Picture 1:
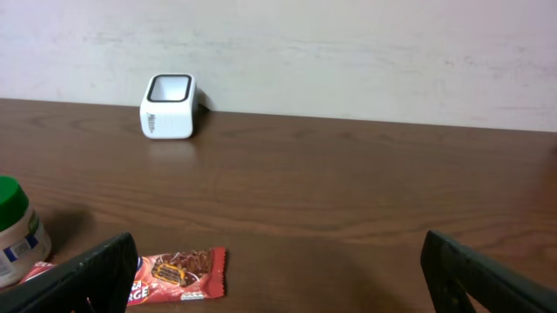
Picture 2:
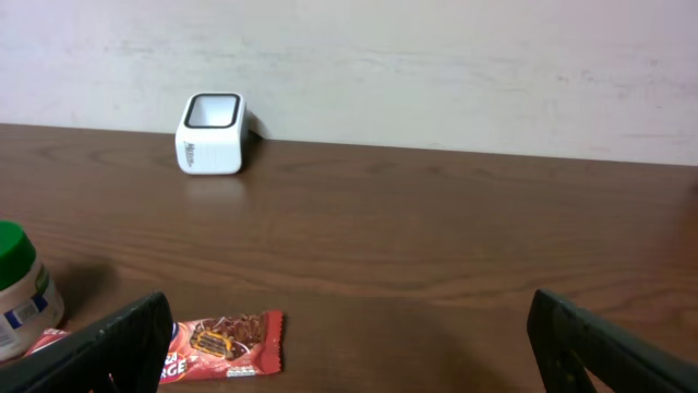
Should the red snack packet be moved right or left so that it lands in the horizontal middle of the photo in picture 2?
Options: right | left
right
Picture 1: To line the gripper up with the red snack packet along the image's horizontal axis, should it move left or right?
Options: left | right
left
